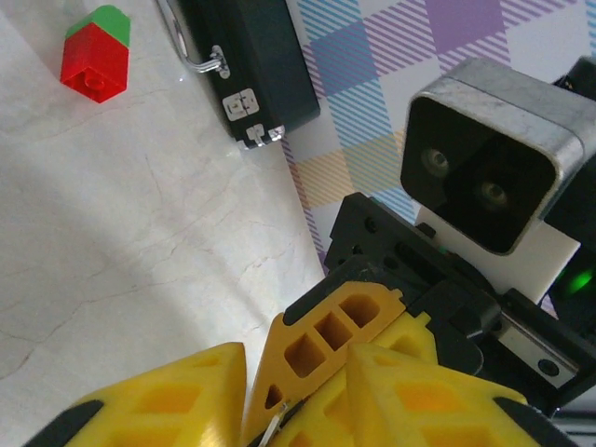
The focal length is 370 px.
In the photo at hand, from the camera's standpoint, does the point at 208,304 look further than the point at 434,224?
Yes

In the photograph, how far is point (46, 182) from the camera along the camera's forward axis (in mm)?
238

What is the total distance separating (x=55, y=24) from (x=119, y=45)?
0.148 feet

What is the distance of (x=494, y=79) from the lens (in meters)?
0.094

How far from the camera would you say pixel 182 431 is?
6.0cm

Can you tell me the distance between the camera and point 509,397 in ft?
0.204

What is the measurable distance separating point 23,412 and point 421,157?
0.244 m

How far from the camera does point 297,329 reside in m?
0.115

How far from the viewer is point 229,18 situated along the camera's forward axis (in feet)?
1.293

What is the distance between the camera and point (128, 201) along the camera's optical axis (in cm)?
29.5

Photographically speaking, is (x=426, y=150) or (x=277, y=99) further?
(x=277, y=99)

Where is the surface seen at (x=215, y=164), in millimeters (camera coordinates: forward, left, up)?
(415, 87, 68)

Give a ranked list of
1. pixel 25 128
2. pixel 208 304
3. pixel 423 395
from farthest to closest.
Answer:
pixel 208 304, pixel 25 128, pixel 423 395

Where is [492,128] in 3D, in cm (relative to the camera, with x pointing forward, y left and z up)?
(8.6, -4.7, 2.3)

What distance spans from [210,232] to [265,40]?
0.246 meters

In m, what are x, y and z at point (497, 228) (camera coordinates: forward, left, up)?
(0.103, -0.058, -0.001)

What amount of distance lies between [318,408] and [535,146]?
8.5 centimetres

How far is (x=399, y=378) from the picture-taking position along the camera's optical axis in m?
0.070

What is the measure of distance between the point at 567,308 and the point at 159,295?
279 mm

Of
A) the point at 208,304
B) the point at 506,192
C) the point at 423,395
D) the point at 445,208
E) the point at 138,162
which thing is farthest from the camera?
the point at 208,304

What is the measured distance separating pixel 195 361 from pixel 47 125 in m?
0.241

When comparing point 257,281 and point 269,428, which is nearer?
point 269,428

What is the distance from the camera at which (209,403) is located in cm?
6.7
